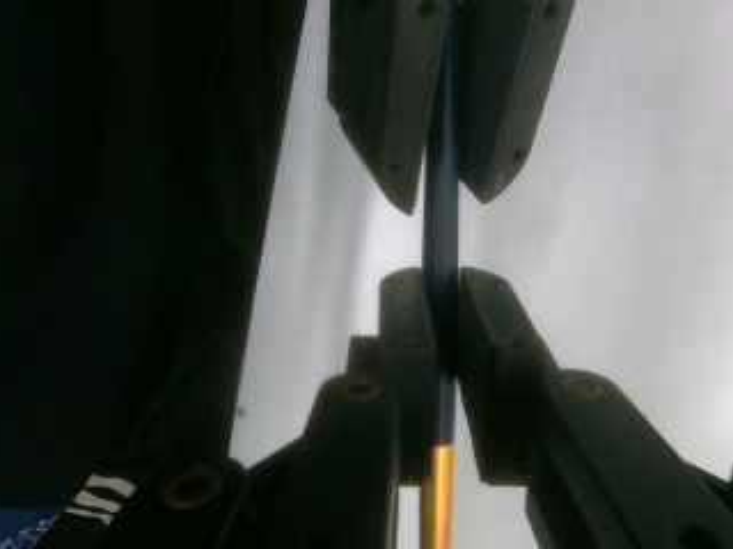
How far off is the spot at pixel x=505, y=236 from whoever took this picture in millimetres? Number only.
175
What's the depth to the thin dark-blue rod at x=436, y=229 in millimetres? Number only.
92
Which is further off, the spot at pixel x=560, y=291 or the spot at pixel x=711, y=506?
spot at pixel x=560, y=291
